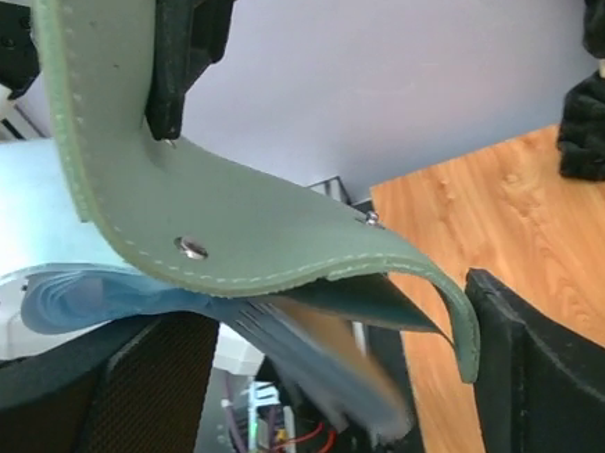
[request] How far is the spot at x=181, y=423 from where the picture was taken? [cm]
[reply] Approximately 12.1 cm.
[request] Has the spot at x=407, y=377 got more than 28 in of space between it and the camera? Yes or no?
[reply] No.
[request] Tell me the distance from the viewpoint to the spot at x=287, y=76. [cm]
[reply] Looks like 68.7 cm.
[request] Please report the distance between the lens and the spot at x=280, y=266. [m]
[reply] 0.109 m, roughly.
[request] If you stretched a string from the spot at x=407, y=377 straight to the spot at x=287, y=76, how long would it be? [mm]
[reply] It comes to 358 mm.
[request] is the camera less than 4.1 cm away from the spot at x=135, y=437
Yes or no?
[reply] No.
